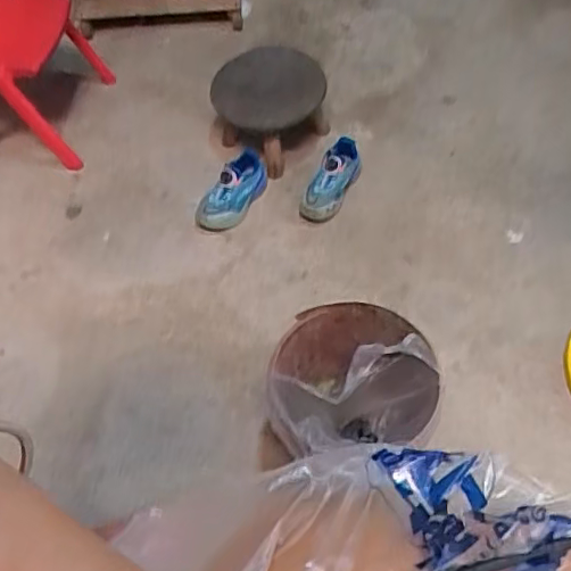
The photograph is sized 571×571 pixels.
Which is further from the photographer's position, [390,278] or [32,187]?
[32,187]

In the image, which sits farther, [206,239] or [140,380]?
[206,239]

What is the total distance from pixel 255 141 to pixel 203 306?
14.82 inches

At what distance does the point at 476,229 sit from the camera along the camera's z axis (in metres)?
1.28

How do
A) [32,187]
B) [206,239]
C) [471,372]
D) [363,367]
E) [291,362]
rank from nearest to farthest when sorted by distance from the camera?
[363,367]
[291,362]
[471,372]
[206,239]
[32,187]

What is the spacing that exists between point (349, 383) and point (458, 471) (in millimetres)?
611

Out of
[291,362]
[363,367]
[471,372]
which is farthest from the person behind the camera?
[471,372]

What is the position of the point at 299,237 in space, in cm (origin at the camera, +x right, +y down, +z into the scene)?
(2.7, -9.3, 121.4)

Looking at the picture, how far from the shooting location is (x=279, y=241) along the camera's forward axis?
1.25 meters

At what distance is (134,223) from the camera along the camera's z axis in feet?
4.42

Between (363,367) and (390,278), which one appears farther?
(390,278)

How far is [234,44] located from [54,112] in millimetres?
577

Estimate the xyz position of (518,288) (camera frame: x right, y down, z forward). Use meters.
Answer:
(0.446, 0.006, 1.209)

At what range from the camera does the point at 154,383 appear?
1143mm

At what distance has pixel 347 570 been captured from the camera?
0.27m

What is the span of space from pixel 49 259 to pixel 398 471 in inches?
45.38

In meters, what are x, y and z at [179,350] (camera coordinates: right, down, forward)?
(-0.199, 0.122, 1.186)

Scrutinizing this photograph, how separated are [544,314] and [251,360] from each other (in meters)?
0.55

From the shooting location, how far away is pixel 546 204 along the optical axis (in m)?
1.34

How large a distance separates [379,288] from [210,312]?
0.32 meters

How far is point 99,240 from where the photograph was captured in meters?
1.35

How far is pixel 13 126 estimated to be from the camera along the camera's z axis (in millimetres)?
1467

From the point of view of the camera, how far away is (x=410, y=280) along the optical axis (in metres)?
1.20
